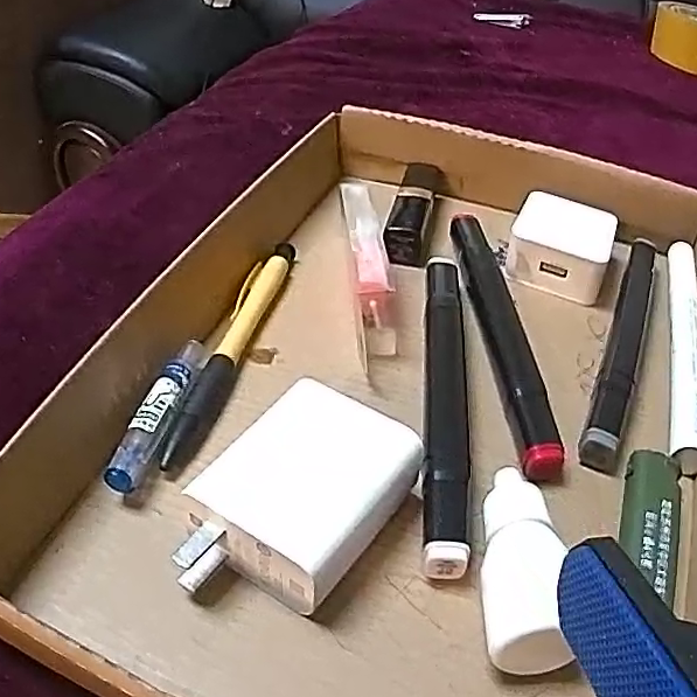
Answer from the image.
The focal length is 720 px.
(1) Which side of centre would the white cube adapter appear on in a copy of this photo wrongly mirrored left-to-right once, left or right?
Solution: left
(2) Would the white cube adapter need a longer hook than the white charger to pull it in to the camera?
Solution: yes
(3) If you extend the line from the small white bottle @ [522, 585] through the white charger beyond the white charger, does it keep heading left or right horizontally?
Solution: left
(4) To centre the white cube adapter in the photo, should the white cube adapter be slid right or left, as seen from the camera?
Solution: left
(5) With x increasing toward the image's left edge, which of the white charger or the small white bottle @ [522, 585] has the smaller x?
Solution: the small white bottle
